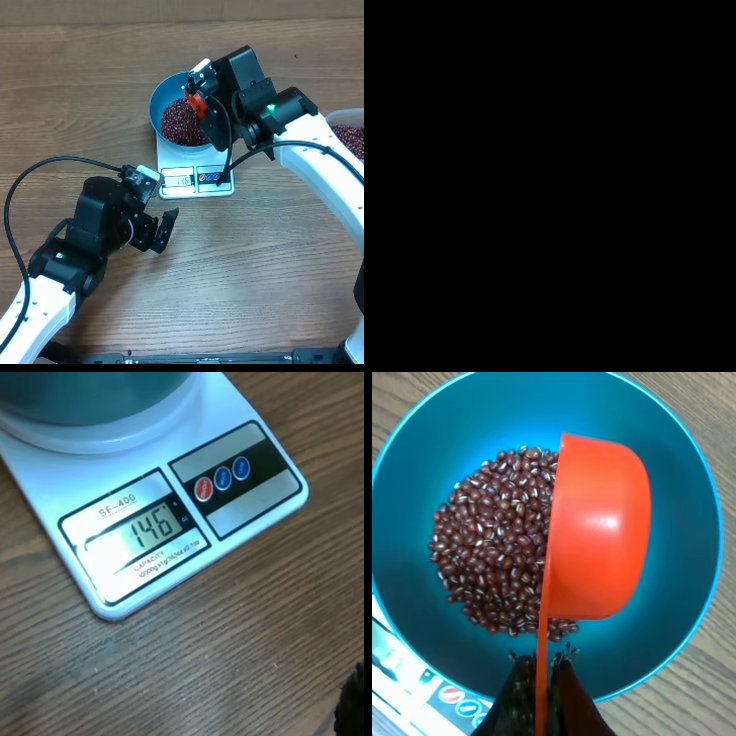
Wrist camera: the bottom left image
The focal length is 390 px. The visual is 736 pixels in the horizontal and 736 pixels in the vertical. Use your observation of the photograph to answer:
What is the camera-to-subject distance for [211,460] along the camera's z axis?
238mm

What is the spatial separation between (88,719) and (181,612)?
0.074 m

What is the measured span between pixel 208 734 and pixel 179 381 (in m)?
0.181

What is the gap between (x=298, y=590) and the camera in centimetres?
23.8

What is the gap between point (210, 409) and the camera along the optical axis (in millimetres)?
248

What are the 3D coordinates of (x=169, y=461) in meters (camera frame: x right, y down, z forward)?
(-0.008, -0.054, 0.232)

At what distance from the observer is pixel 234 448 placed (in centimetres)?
24.3

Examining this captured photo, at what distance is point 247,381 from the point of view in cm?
29.3

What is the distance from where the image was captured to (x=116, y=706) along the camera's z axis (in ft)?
0.656

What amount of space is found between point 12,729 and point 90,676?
0.045 m

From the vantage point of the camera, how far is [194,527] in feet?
0.737

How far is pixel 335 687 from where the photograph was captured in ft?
0.724

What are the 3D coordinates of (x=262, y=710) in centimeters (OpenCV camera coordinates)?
(4.2, 8.3, 21.1)

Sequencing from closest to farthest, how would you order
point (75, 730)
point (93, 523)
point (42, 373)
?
point (42, 373), point (75, 730), point (93, 523)

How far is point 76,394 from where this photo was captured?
0.165m

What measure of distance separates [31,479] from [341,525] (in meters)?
0.194

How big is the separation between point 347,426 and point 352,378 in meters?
0.049

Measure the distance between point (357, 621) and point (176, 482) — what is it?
0.442 ft

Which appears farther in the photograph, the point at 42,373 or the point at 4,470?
the point at 4,470

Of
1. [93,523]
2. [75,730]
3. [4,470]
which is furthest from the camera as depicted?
[4,470]

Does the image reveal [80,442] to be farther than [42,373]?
Yes

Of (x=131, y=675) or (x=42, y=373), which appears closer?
(x=42, y=373)

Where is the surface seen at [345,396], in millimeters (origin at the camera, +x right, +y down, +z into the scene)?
(123, -119, 301)
